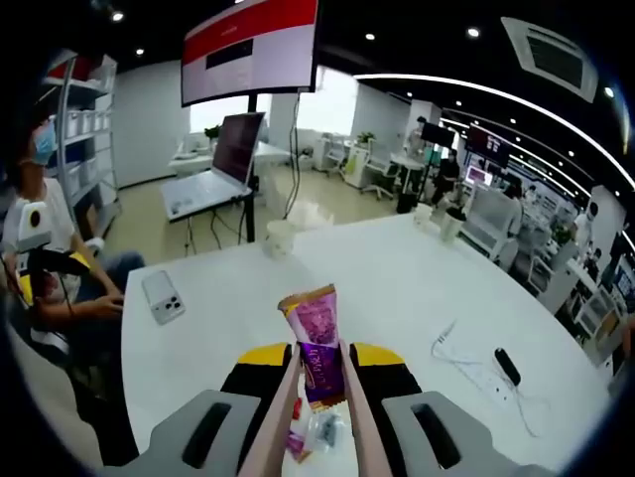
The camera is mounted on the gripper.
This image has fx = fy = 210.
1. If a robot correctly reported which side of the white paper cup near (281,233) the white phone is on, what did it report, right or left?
left
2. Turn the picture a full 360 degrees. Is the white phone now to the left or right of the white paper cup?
left
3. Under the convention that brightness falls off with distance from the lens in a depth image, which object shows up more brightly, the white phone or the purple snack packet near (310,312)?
the purple snack packet
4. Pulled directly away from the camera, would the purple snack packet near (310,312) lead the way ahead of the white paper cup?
no
